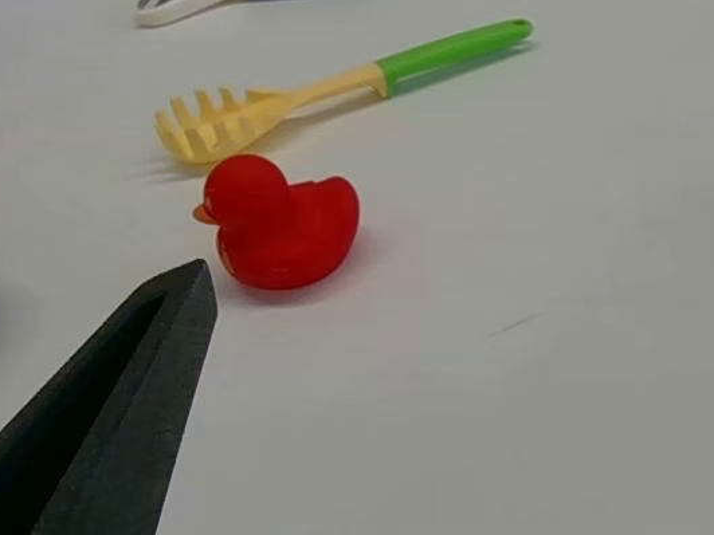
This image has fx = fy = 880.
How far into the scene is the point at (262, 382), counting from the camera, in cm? ~34.2 centimeters
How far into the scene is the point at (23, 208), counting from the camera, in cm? ~47.6 centimeters
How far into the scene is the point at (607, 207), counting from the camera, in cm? ~38.5 centimeters
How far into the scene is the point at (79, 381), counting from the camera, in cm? ~10.5 centimeters
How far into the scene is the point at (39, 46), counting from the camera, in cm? ~64.3 centimeters
